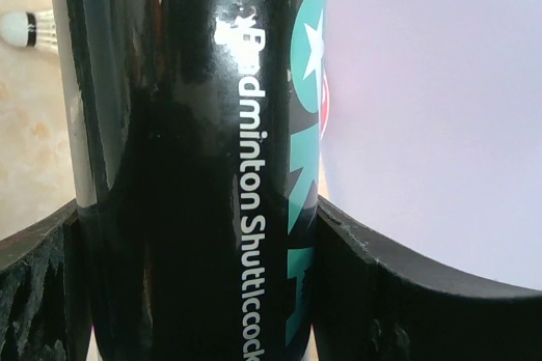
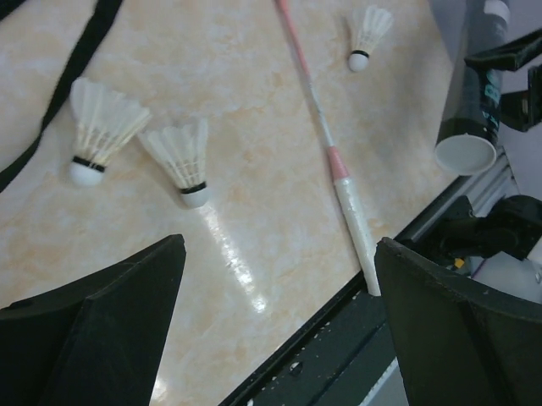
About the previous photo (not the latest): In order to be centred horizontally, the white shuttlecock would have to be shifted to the right.
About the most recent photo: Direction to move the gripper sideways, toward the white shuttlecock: left.
